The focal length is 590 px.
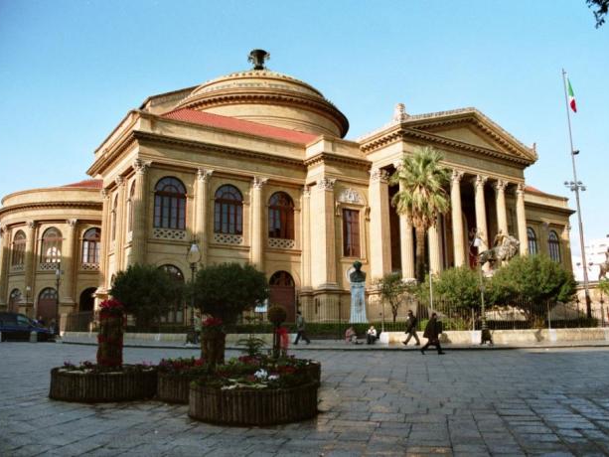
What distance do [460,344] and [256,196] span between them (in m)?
16.7

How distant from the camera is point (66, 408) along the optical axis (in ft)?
25.4

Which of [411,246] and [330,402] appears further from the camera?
[411,246]

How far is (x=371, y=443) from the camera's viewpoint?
18.7ft

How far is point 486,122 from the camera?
39564 mm

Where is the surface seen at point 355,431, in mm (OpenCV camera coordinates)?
(545, 2182, 6296)

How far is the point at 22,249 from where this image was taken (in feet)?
144

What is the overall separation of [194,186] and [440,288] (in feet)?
51.2

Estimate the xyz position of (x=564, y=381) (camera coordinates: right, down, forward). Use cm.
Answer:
(470, 277, 1054)

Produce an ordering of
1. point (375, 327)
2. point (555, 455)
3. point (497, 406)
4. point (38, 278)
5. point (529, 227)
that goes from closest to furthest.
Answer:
point (555, 455) → point (497, 406) → point (375, 327) → point (38, 278) → point (529, 227)

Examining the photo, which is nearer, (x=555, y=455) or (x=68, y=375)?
(x=555, y=455)

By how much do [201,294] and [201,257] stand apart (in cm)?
591

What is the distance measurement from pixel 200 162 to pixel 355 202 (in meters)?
10.2

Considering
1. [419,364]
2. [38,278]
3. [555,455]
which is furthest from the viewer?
[38,278]

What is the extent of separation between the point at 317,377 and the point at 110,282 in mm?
28973

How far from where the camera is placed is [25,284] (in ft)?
140

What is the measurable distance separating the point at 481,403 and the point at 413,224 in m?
24.9

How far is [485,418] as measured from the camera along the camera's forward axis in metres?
6.97

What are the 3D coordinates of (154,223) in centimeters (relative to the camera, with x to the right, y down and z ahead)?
(-853, -31, 3343)

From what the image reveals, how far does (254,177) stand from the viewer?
36.3m

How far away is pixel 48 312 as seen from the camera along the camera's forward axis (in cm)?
4213

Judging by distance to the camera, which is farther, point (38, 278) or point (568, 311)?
point (38, 278)

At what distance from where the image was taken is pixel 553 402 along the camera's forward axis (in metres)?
8.08
